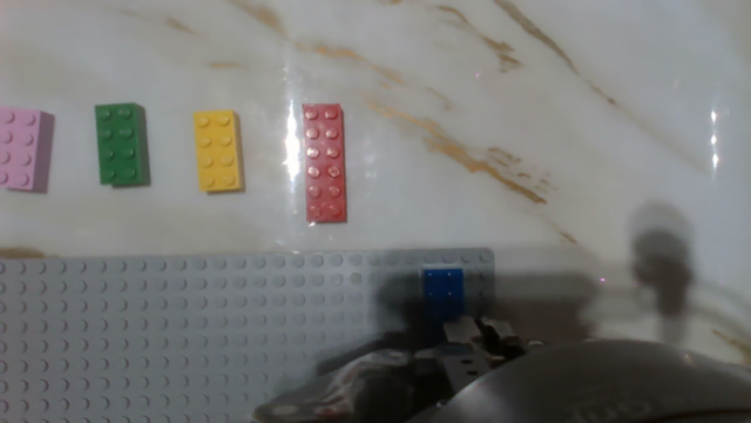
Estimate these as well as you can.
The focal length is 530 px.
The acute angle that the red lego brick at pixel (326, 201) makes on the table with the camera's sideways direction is 88 degrees.
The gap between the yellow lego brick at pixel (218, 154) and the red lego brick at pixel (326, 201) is 1 in.
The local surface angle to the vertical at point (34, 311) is 88 degrees.
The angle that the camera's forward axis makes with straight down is 2 degrees.
